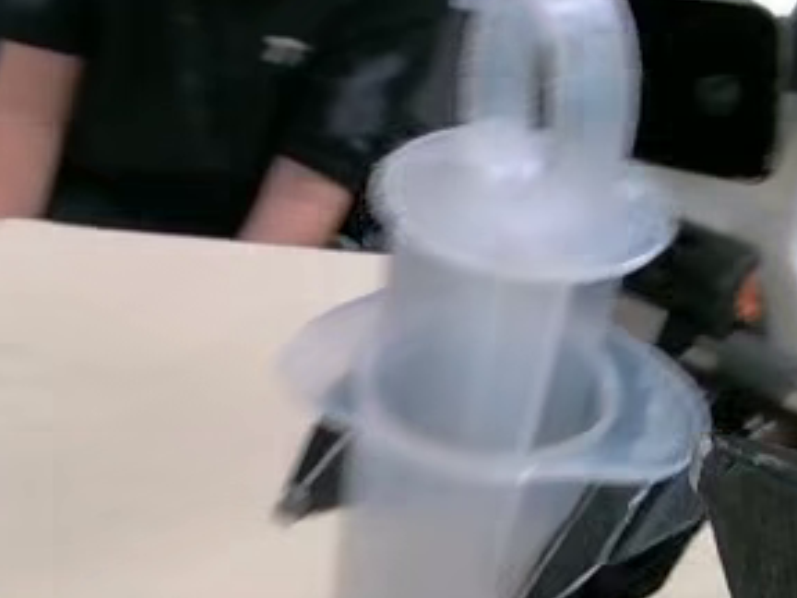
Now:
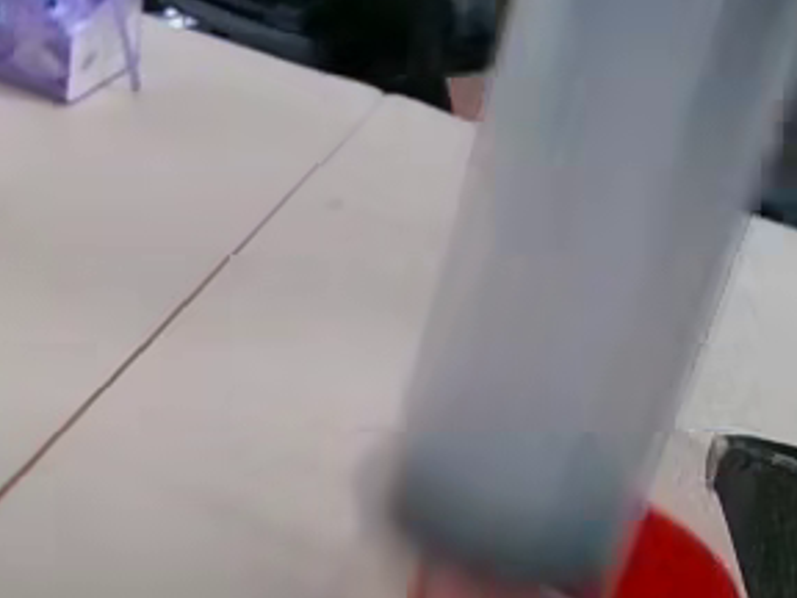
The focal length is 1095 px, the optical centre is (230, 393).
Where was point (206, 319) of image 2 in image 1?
out of view
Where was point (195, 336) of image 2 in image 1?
out of view
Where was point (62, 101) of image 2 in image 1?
out of view
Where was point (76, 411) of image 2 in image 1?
out of view
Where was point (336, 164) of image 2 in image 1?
out of view
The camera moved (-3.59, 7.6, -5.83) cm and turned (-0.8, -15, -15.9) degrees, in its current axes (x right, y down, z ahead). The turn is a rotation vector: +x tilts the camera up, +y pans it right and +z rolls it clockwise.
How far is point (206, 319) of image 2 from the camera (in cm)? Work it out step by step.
In image 1: out of view, so can't triangulate
Depth ≈ 47.3 cm
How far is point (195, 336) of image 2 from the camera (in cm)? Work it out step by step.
In image 1: out of view, so can't triangulate
Depth ≈ 46.0 cm
